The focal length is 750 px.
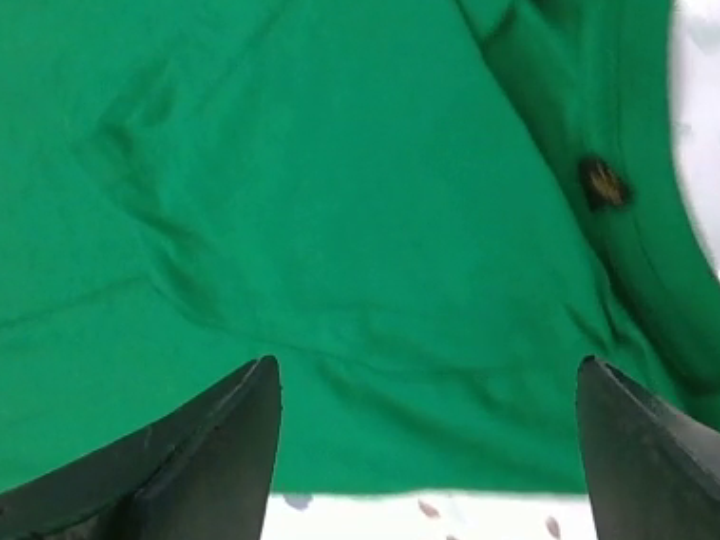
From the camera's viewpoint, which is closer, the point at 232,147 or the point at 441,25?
the point at 441,25

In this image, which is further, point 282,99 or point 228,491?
point 282,99

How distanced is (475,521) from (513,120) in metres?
0.157

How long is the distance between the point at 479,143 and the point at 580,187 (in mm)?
35

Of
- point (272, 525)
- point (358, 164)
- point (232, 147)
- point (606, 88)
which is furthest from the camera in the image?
point (272, 525)

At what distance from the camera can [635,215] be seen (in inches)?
8.86

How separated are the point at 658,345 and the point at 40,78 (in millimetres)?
281

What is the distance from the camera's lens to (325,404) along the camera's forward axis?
1.000 ft

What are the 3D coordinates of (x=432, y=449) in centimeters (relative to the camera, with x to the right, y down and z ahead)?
(2.8, 6.9, 28.4)

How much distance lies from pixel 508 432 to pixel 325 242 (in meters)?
0.098

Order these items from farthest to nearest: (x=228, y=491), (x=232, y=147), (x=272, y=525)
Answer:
1. (x=272, y=525)
2. (x=232, y=147)
3. (x=228, y=491)

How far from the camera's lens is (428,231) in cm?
26.3

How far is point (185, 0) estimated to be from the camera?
0.289 meters

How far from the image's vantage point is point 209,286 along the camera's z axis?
12.64 inches

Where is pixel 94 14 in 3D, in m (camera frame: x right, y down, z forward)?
(-0.107, -0.104, 0.315)

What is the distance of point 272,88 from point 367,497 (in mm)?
170

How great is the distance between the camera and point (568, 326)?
0.242 meters

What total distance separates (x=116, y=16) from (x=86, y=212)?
0.089 meters

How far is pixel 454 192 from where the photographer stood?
0.826ft

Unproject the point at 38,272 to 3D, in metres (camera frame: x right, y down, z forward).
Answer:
(-0.155, 0.002, 0.378)

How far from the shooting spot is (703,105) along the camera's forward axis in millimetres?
209

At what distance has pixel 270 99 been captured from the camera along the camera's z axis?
0.283 metres

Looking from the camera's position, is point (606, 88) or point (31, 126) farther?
point (31, 126)
